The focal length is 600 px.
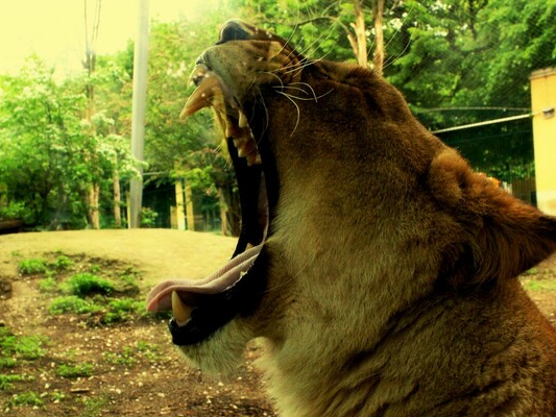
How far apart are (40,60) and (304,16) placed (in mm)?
2441

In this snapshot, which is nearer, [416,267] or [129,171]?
[416,267]

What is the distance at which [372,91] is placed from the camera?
1.51 m

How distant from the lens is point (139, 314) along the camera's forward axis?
3.96 m

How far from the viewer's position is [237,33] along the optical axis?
1544mm

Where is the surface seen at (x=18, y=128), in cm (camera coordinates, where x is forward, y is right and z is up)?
(421, -182, 56)

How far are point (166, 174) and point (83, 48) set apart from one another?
119cm

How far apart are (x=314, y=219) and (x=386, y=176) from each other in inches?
7.7

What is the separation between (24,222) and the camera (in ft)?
15.1

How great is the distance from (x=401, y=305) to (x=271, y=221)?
0.38 m

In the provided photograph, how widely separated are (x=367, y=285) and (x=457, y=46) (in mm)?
3951

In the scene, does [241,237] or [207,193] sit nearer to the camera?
[241,237]

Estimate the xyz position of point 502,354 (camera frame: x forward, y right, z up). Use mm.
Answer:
(1294, 477, -312)

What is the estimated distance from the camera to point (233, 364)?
4.80 ft

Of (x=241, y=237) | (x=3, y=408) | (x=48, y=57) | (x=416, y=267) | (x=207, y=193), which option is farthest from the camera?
(x=207, y=193)

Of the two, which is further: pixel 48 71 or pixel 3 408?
pixel 48 71

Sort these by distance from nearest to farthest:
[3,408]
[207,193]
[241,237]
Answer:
[241,237], [3,408], [207,193]

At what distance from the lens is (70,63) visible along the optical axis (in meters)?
4.90

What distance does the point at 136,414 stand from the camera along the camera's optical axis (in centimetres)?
274

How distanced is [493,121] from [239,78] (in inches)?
126

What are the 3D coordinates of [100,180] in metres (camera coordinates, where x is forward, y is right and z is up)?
(4.91, -1.45, 0.23)

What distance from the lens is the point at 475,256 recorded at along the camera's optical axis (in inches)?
51.5

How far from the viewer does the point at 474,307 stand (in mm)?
1335
